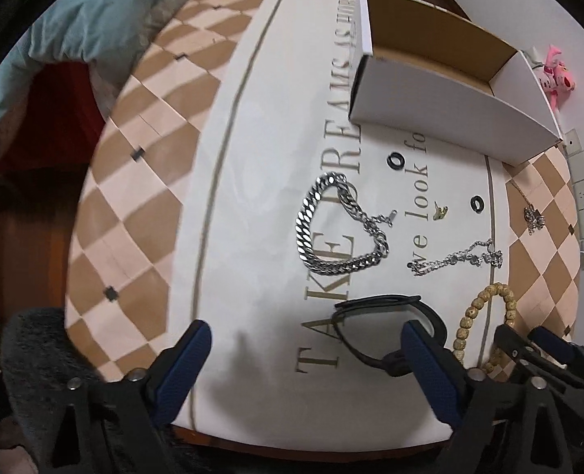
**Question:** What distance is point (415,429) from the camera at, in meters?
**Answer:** 0.137 m

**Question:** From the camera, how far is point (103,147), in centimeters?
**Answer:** 18.5 cm

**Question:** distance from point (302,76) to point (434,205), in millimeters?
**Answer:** 154 mm

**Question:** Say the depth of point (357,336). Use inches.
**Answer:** 6.0 in

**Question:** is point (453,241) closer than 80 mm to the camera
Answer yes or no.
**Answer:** no

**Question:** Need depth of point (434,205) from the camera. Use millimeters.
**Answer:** 165 mm

